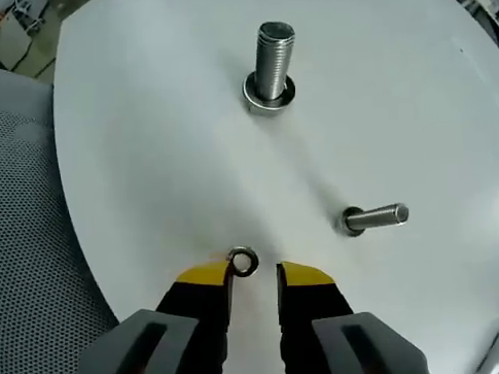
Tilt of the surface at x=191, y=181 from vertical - 90°
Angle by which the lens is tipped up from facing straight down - 12°
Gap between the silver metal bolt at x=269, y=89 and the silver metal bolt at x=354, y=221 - 3.1 inches
